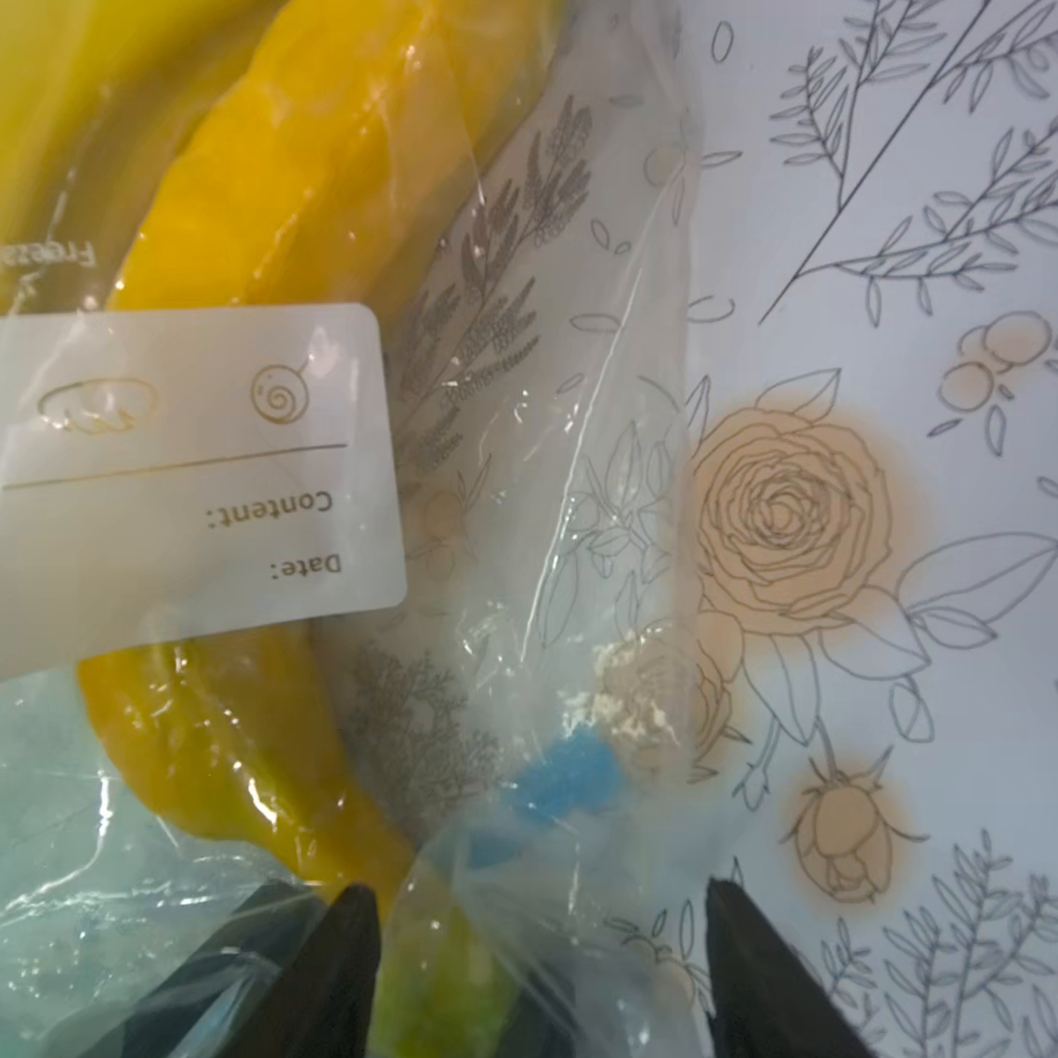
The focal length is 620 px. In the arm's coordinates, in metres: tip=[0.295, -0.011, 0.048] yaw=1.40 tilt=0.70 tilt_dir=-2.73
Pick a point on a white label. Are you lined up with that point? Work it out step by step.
White label: at (80, 485)
Where the gripper would land if lowered straight down: (613, 842)
Offset right in the image ≈ -0.054 m
Offset up in the image ≈ 0.059 m
Image right, in the arm's axes = (cos(yaw), sin(yaw)) = (cos(1.40), sin(1.40)) = (0.170, 0.985)
Image up, in the arm's axes = (-sin(yaw), cos(yaw)) = (-0.985, 0.170)
Move = offset right * image right + offset up * image up = -0.054 * (0.170, 0.985) + 0.059 * (-0.985, 0.170) = (-0.067, -0.043) m
Target = tip + move = (0.295, -0.011) + (-0.067, -0.043) = (0.228, -0.054) m
Distance to move = sqrt((-0.067)^2 + (-0.043)^2) = 0.080 m
Lined up (within 0.02 m)? 0.080 >= 0.02, so no
